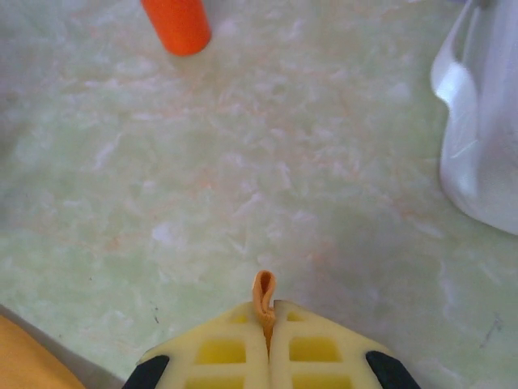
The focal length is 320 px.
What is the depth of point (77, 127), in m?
0.303
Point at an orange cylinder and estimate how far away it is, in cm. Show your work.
Position in the image: (179, 20)
Opposite edges: (154, 27), (210, 27)
Size in the image = 210 - 154 = 56 px
Physical size ~ 5.2 cm
Depth = focal length * physical size / size in the image = 320 * 5.2 / 56 = 29.7 cm
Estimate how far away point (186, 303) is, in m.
0.249
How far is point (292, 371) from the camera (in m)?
0.060
